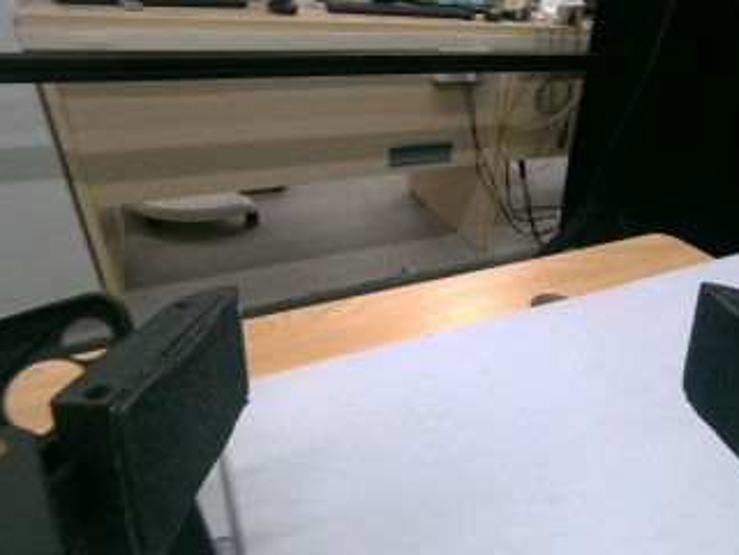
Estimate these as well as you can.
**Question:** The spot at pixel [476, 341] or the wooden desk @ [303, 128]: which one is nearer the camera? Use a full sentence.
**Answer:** Depth-wise, of the spot at pixel [476, 341] and the wooden desk @ [303, 128], the nearer is the spot at pixel [476, 341].

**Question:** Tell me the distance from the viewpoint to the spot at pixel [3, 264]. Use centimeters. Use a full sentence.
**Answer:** The distance from the camera to the spot at pixel [3, 264] is 122.2 cm.

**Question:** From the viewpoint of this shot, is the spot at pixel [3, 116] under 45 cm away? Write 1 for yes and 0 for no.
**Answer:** 0

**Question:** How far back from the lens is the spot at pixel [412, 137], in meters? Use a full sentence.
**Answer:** The distance from the camera to the spot at pixel [412, 137] is 1.485 m.

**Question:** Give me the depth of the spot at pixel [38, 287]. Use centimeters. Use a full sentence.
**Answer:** In this image, the depth of the spot at pixel [38, 287] is roughly 128.1 cm.

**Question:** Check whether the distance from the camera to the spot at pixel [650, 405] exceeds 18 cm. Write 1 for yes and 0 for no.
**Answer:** 1

